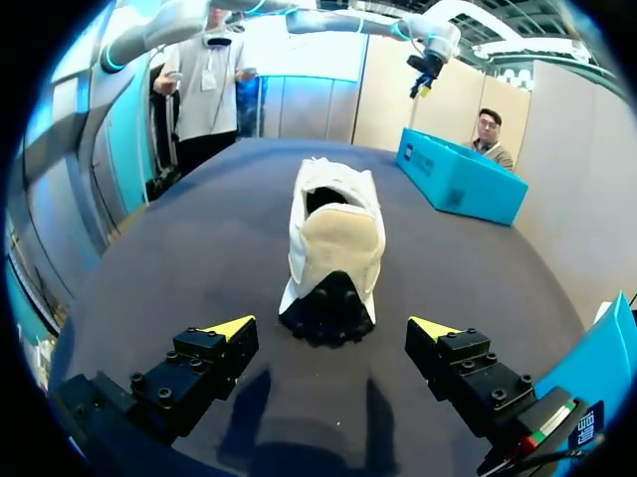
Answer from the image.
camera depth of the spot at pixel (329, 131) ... 184.8cm
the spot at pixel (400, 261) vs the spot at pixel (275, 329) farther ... The spot at pixel (400, 261)
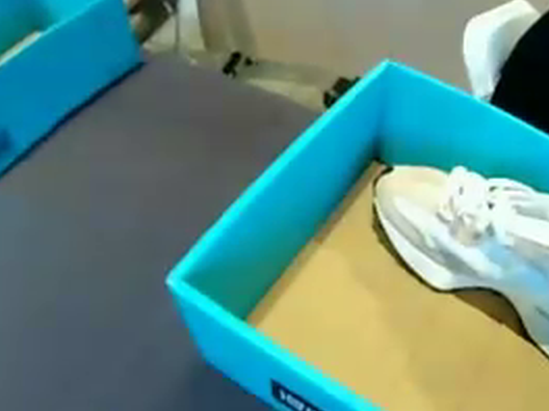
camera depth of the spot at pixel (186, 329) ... 38.5cm
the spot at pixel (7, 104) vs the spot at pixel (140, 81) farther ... The spot at pixel (140, 81)
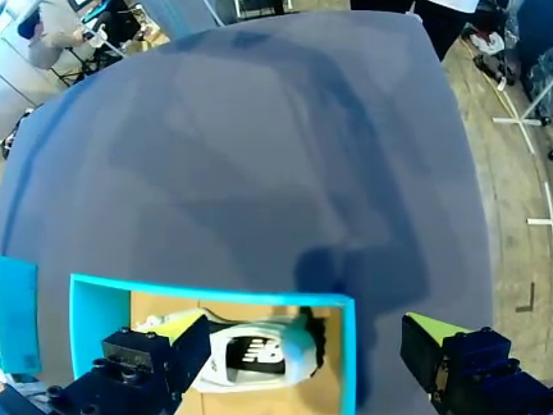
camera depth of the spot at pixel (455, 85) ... 127.2cm
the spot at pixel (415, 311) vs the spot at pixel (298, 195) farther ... The spot at pixel (298, 195)
